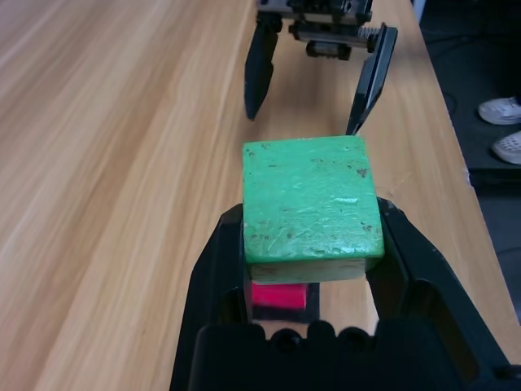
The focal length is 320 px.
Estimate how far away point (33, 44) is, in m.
0.47
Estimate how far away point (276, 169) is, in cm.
11.0
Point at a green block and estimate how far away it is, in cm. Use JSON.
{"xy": [313, 226], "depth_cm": 10.0}
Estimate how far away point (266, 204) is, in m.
0.10
